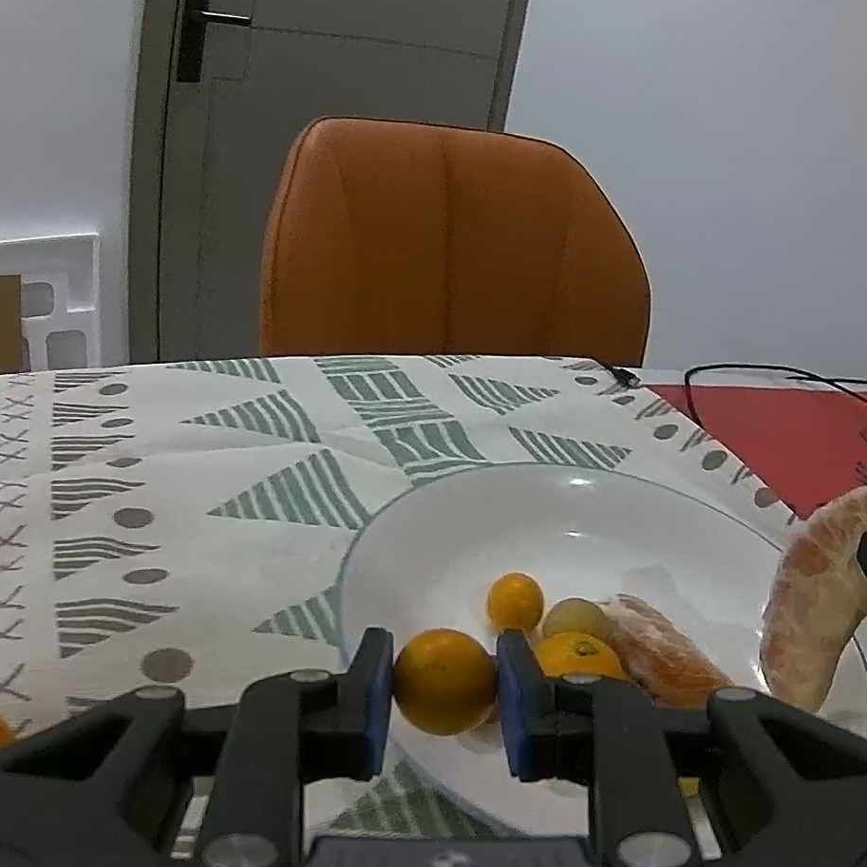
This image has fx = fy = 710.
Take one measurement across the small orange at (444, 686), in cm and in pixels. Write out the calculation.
Actual size ≈ 2.2 cm
Endpoints: (444, 629), (444, 735)
Apparent size = 735 − 629 = 106 px
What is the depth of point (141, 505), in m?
0.31
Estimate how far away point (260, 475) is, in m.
0.34
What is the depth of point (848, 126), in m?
0.78
